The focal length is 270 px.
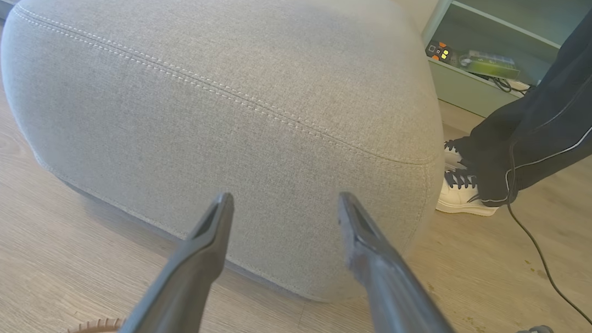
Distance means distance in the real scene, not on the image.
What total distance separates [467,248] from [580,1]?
1409mm

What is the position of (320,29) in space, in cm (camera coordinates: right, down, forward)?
(3.3, -18.3, 36.0)

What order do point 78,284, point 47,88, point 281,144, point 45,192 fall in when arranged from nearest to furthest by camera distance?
point 281,144, point 47,88, point 78,284, point 45,192

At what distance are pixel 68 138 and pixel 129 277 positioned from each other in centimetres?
24.3

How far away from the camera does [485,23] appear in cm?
135.8

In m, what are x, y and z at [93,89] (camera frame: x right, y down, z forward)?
(-0.217, -0.083, 0.280)

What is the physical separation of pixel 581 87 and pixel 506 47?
114.9 cm

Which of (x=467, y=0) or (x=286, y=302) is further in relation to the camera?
(x=467, y=0)

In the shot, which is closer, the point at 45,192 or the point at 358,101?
the point at 358,101

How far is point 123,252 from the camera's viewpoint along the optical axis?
459 mm

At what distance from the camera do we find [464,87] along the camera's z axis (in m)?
1.42

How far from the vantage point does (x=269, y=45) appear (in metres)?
0.30

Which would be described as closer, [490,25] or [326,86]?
[326,86]

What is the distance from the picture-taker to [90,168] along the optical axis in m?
0.35

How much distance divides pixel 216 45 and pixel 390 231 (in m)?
0.27

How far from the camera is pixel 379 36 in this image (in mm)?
403

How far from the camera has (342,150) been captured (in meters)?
0.25

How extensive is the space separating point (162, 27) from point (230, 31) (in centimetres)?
7.2

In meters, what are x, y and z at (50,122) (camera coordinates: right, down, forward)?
(-0.308, -0.055, 0.323)

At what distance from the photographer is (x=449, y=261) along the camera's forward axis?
64.4 cm

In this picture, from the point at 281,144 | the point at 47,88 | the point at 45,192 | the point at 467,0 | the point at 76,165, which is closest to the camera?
the point at 281,144

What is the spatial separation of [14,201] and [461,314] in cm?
89.3

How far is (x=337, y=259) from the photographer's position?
302 millimetres
